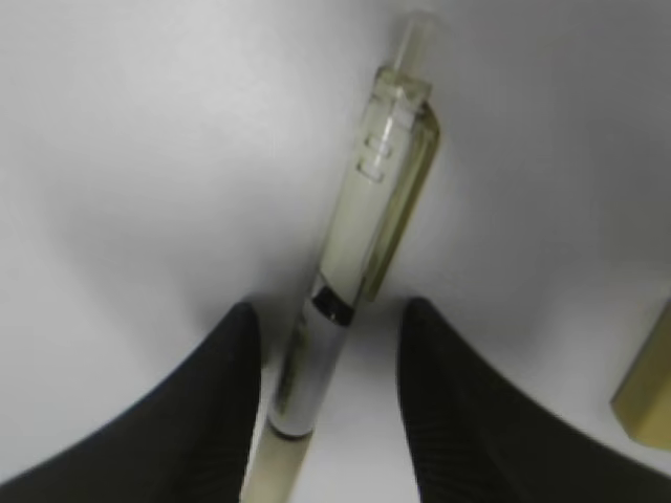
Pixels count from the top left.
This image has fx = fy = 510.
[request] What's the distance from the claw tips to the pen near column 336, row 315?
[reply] around 1.6 cm
